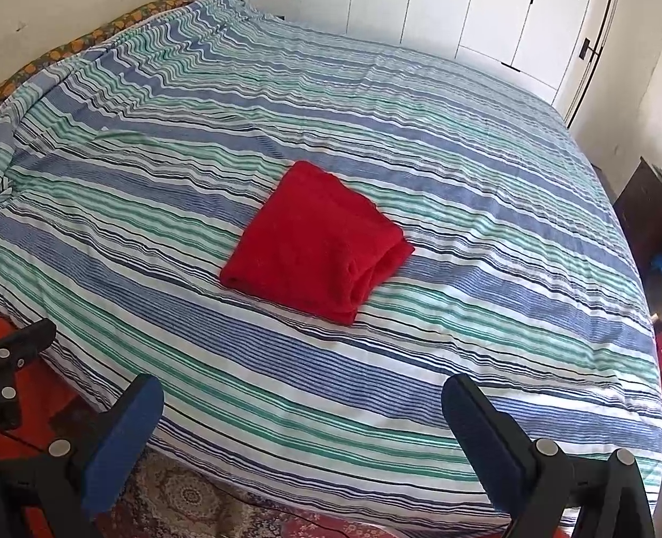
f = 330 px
which of the surface at (178,388) and the surface at (528,214) does the camera see from farther away
surface at (528,214)
Tell me the distance between the camera and the surface at (370,390). Use millimetres.
333
Which is farther away in this picture, the surface at (517,72) or the surface at (385,379)?
surface at (517,72)
depth from camera for the surface at (454,497)
Use millimetres.
266
depth of the surface at (428,429)
Use millimetres.
312
